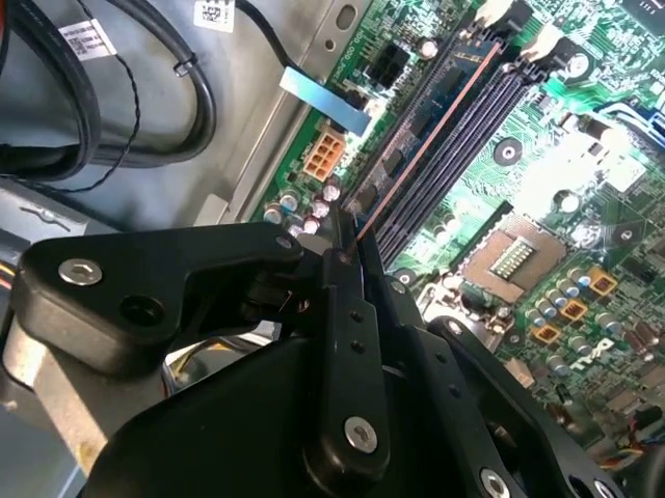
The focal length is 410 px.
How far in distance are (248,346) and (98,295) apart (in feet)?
0.556

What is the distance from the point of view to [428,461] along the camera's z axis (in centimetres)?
7.0

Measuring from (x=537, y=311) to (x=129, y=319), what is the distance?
0.669 feet

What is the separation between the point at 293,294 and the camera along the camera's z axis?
11.0 cm

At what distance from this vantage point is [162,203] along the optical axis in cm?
20.2

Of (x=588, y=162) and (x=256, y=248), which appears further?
(x=588, y=162)

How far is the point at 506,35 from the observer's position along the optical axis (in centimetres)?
13.9

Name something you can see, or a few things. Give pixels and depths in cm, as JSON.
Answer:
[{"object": "ram", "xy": [416, 140], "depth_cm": 16.0}]

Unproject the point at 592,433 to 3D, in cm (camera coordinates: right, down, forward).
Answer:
(14.8, 10.5, 23.1)

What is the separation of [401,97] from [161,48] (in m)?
0.101

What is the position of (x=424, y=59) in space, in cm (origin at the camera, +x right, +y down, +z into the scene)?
(3.4, -7.0, 15.0)

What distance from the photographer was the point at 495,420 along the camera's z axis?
0.310ft

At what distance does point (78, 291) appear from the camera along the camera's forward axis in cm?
6.5

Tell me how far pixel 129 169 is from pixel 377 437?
178mm

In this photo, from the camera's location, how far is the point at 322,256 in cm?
12.4

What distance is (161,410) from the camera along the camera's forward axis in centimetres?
6.0

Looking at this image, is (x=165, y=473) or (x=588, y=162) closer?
(x=165, y=473)

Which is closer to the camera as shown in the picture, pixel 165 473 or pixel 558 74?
pixel 165 473
